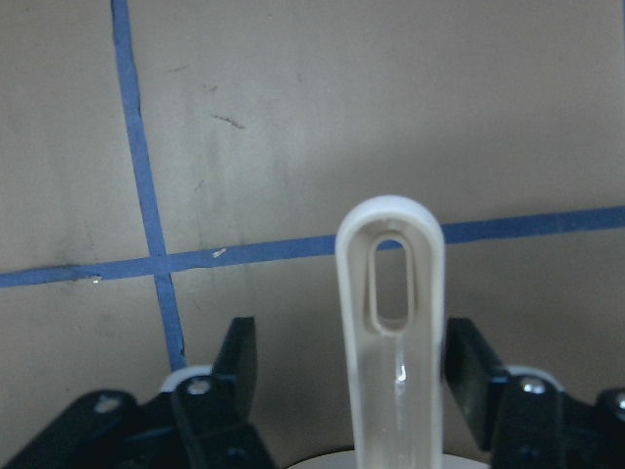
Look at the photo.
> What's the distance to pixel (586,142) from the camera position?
0.198 m
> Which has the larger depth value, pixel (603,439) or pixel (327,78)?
pixel (327,78)
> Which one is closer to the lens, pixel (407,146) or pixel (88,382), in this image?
pixel (407,146)
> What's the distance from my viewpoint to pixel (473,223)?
0.209 m
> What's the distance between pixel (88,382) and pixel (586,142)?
0.282 m
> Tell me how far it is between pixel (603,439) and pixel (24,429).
0.297 m
